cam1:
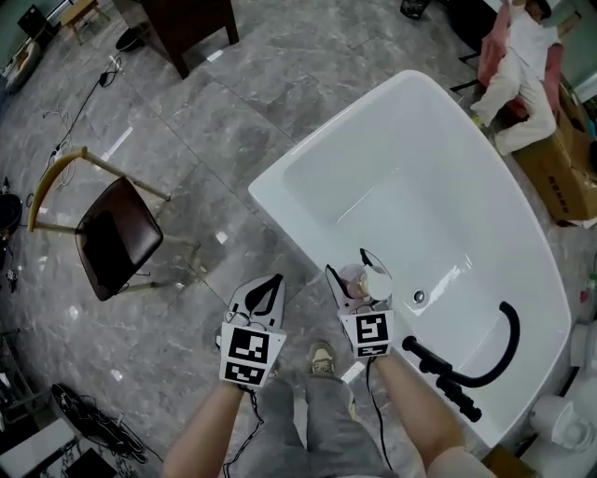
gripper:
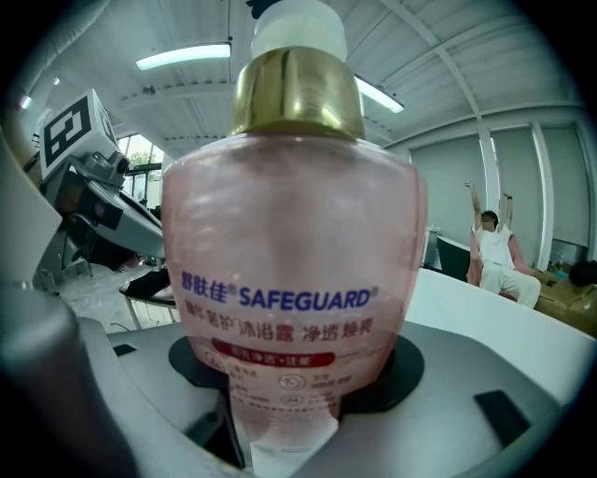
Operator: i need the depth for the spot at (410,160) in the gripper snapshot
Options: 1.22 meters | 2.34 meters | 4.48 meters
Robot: 2.34 meters
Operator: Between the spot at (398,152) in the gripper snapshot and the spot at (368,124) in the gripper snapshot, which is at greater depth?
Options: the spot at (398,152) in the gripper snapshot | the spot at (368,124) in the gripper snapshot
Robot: the spot at (398,152) in the gripper snapshot
